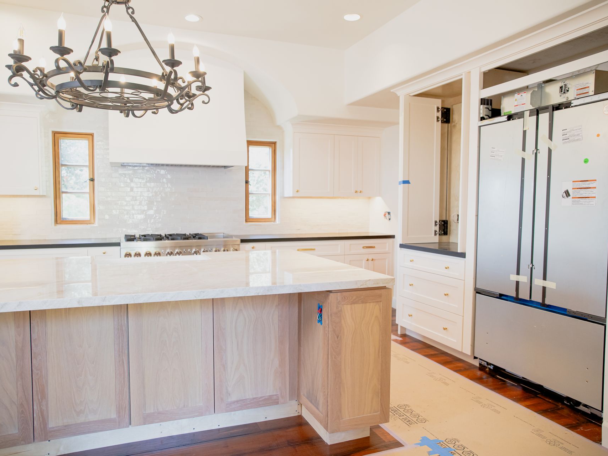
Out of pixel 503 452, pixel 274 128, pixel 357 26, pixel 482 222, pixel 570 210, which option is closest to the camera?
pixel 503 452

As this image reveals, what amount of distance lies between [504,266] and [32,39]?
4256 mm

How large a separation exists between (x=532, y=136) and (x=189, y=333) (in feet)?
8.17

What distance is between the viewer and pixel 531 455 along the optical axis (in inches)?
87.6

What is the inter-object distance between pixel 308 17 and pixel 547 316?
314 cm

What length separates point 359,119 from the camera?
196 inches

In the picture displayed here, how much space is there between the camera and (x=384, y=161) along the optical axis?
5.49 meters

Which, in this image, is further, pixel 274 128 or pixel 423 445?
pixel 274 128

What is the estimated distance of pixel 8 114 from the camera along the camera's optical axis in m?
4.05

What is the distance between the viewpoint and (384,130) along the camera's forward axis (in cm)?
549

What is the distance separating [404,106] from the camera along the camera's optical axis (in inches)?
162

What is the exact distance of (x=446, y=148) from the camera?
4.43 metres

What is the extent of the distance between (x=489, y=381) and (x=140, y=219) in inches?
148

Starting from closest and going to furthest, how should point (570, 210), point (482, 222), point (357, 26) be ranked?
point (570, 210), point (482, 222), point (357, 26)

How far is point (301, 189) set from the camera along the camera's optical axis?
5.16 meters

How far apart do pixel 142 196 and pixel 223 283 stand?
3.21m

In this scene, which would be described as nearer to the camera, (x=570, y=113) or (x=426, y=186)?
(x=570, y=113)

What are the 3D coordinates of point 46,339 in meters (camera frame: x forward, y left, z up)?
(1.99, 1.21, -0.52)

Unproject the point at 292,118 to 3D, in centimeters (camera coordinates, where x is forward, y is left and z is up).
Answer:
(489, 13, 124)

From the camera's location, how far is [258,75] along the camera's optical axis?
4.62 meters

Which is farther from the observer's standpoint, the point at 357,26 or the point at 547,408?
the point at 357,26

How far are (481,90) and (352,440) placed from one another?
2628mm

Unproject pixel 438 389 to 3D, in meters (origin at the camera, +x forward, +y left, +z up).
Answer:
(2.98, -0.92, -1.10)
